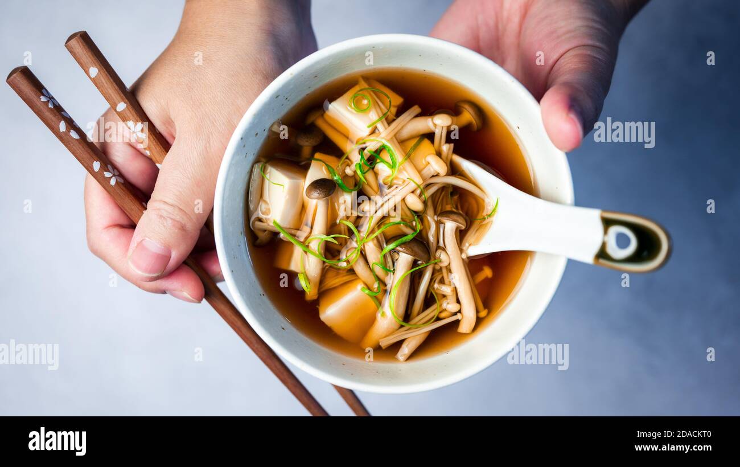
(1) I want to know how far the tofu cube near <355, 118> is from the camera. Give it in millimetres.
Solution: About 238 millimetres.
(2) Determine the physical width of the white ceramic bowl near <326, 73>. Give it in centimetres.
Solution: Roughly 12.7 centimetres.
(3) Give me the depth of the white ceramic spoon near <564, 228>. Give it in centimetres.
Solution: I'd estimate 19.9 centimetres.
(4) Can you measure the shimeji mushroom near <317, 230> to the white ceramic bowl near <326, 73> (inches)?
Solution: About 2.4 inches apart.
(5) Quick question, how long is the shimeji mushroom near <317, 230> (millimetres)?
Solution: It's 48 millimetres long.
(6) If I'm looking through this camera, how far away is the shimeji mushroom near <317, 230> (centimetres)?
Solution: About 24.1 centimetres.
